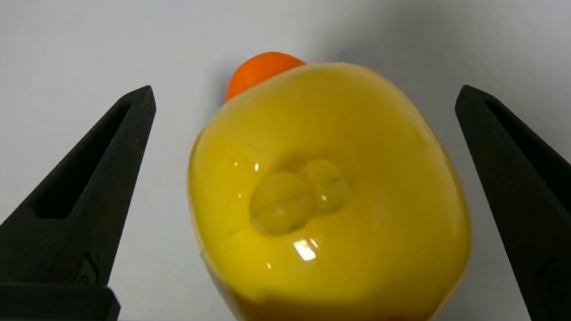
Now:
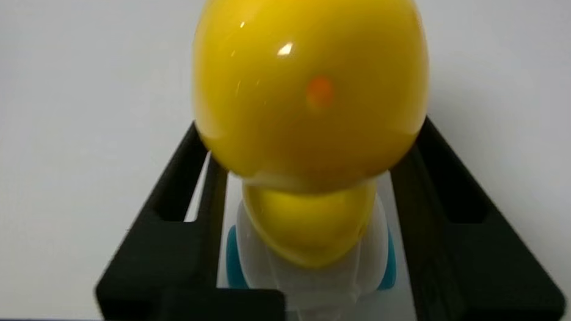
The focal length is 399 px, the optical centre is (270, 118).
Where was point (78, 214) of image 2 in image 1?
hidden
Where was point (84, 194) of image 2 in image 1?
hidden
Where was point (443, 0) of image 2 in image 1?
out of view
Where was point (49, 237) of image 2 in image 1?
hidden
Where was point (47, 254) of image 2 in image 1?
hidden
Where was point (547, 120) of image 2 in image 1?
out of view
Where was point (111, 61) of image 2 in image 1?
out of view
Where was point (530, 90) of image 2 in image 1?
out of view
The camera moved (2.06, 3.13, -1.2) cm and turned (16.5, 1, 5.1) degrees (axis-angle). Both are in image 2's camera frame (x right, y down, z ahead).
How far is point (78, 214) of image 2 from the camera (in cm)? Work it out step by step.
Match in image 1: hidden, so can't triangulate
Depth by eye ≈ 19.2 cm
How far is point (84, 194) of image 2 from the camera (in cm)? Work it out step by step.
Match in image 1: hidden, so can't triangulate
Depth by eye ≈ 19.7 cm
